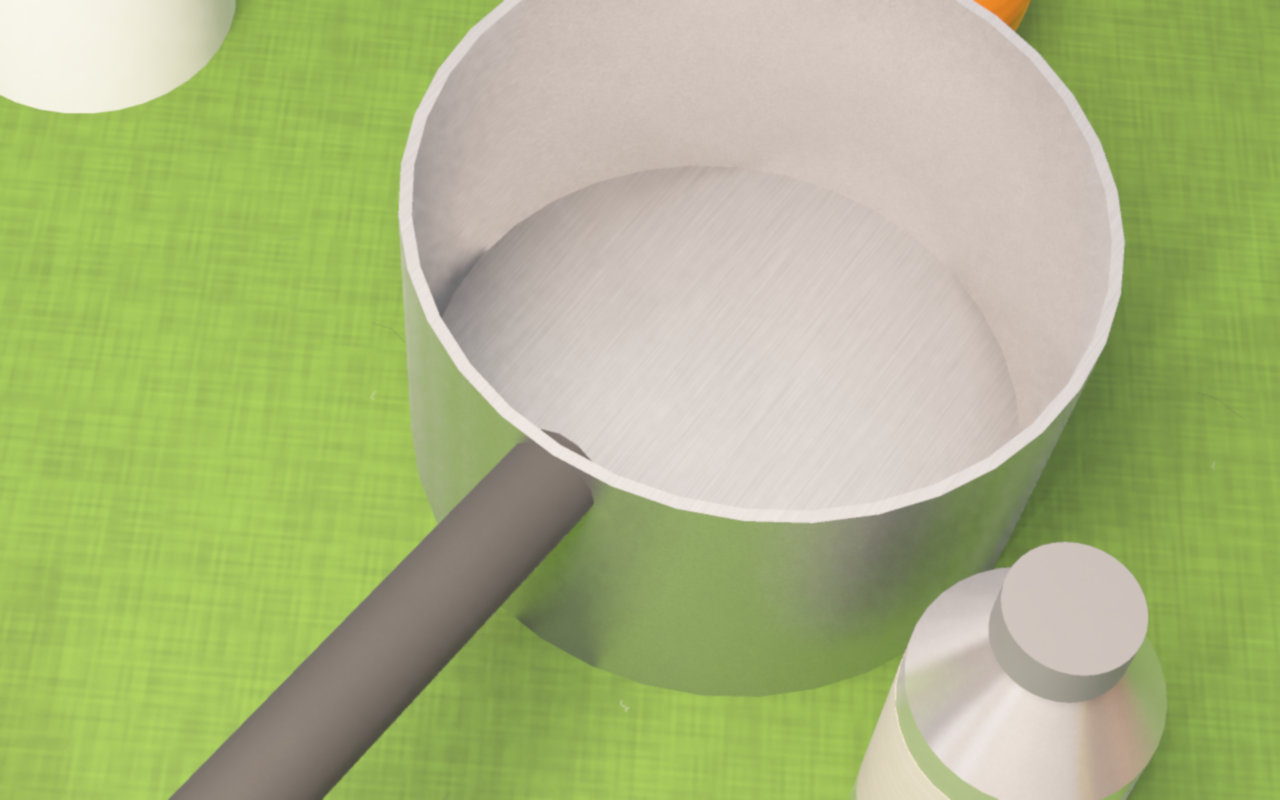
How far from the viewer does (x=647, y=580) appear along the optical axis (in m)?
0.56

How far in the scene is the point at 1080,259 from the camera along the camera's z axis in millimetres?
599

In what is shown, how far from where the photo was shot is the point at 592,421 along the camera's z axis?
0.64 metres

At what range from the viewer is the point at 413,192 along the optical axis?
568mm

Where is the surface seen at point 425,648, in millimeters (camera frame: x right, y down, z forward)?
(-44, 50, 497)

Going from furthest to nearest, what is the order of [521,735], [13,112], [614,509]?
[13,112]
[521,735]
[614,509]

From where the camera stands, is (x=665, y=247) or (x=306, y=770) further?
(x=665, y=247)

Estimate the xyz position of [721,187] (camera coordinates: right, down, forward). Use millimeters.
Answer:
(23, -60, 685)

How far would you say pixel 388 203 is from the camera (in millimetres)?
679

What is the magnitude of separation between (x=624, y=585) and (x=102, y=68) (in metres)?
0.22

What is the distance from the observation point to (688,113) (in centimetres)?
66.9

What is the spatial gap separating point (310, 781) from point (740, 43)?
25.7cm

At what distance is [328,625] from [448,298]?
0.324 ft

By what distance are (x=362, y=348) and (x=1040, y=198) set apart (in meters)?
0.18

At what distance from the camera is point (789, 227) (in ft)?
2.23

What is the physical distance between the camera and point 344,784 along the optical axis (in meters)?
0.59

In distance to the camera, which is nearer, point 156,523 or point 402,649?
point 402,649

